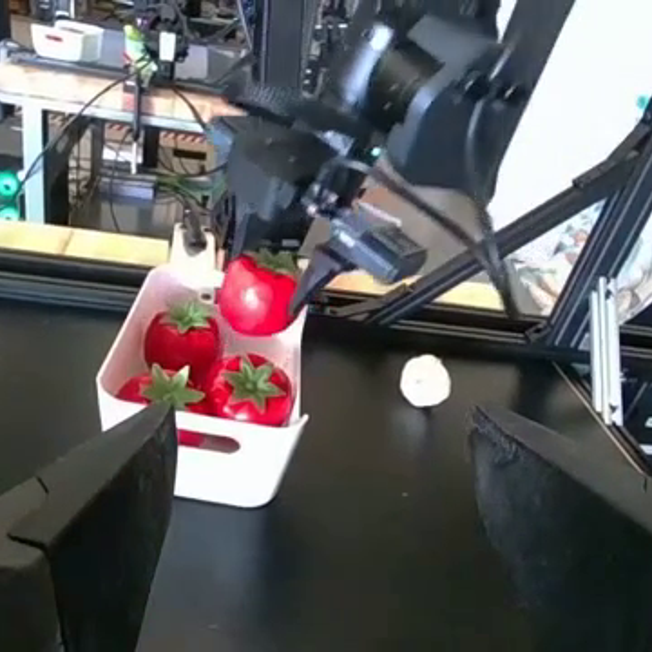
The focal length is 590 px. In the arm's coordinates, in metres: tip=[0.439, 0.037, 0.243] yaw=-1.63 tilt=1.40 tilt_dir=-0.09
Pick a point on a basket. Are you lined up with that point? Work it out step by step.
Basket: at (229, 475)
Spot straight below the gripper: below the picture
Error right in the picture ≈ -0.010 m
Error up in the picture ≈ 0.206 m
Picture right, in the arm's axes = (cos(yaw), sin(yaw)) = (cos(-1.63), sin(-1.63)) = (-0.059, -0.998)
Picture up, in the arm's axes = (-sin(yaw), cos(yaw)) = (0.998, -0.059)
Move = error right * picture right + error up * picture up = -0.010 * (-0.059, -0.998) + 0.206 * (0.998, -0.059) = (0.206, -0.002) m
New position = tip + move = (0.439, 0.037) + (0.206, -0.002) = (0.645, 0.035) m
Distance to move = sqrt(0.206^2 + (-0.002)^2) = 0.206 m
Lined up (within 0.02 m)? 0.206 >= 0.02, so no
